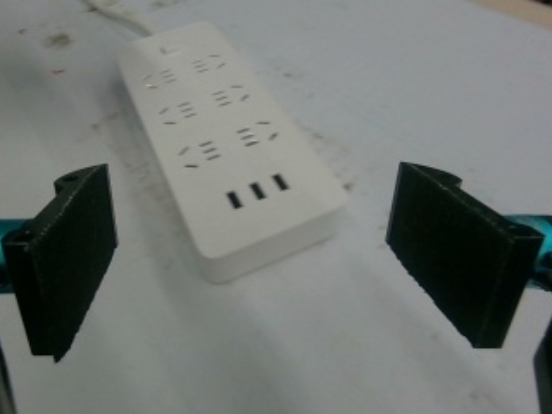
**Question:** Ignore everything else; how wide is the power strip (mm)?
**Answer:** Around 85 millimetres.

